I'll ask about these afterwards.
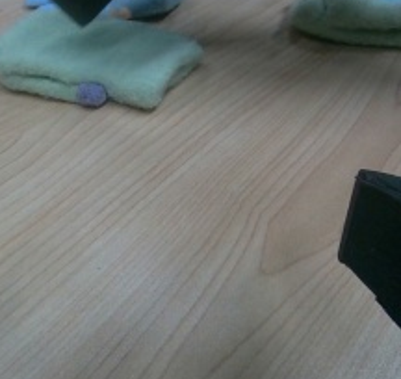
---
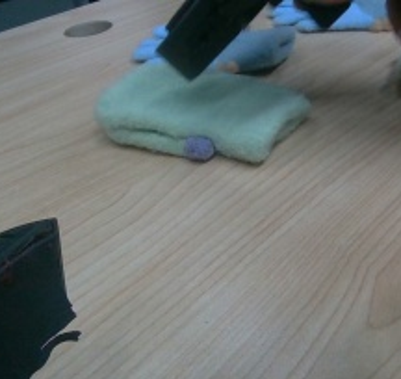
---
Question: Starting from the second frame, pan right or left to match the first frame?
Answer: Right.

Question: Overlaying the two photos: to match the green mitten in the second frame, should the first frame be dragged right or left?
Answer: Right.

